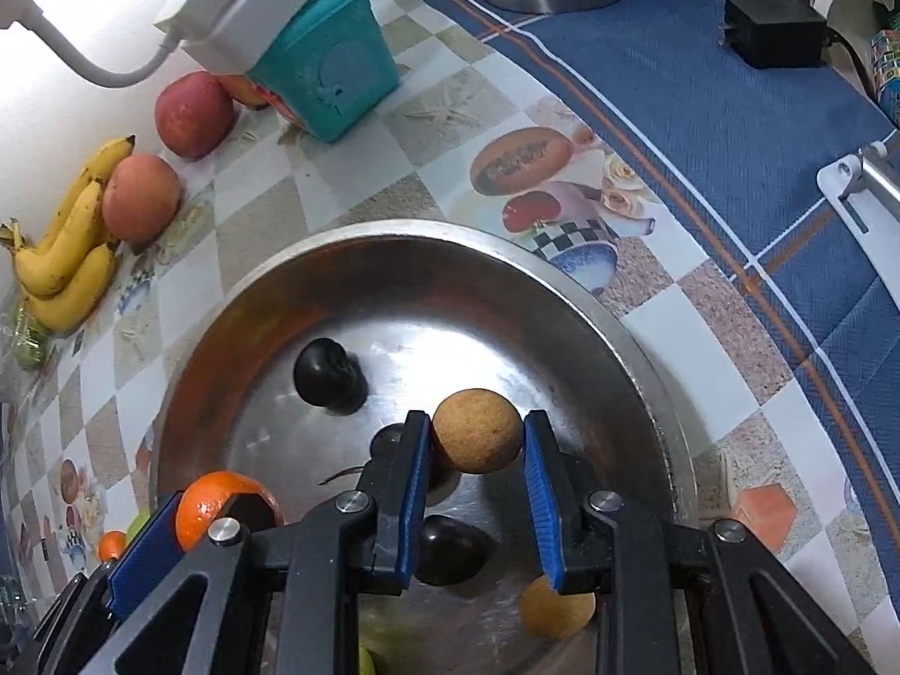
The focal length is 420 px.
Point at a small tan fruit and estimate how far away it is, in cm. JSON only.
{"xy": [476, 430], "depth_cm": 11.1}
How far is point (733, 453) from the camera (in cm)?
12.8
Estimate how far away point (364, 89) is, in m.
0.226
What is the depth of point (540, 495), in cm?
8.8
